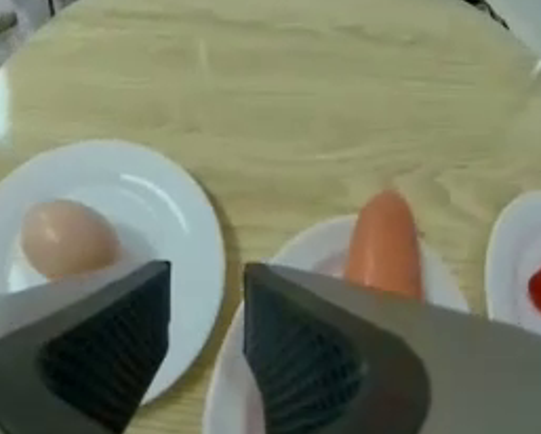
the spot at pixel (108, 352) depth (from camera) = 0.082 meters
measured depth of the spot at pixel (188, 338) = 0.152 meters
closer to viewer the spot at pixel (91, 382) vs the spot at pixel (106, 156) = the spot at pixel (91, 382)
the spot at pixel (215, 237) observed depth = 0.173 meters
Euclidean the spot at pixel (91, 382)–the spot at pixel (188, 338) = 0.078 meters
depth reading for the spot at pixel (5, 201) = 0.162 meters
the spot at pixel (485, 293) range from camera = 0.179 meters
